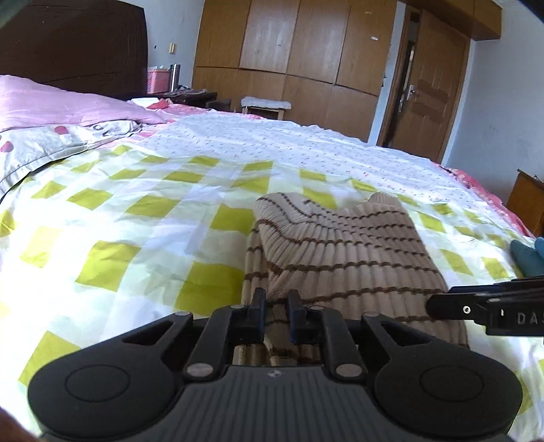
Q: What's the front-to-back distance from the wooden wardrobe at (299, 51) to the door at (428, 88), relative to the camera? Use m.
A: About 0.32 metres
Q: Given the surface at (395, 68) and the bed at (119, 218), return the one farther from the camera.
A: The surface at (395, 68)
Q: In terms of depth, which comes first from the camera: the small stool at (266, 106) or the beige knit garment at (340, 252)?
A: The beige knit garment
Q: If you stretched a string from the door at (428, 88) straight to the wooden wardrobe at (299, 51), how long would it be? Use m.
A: About 1.52 metres
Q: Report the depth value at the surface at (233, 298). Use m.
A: About 0.20 metres
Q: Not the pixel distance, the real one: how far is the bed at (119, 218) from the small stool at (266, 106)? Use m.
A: About 1.77 metres
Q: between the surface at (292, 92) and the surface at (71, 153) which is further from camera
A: The surface at (292, 92)
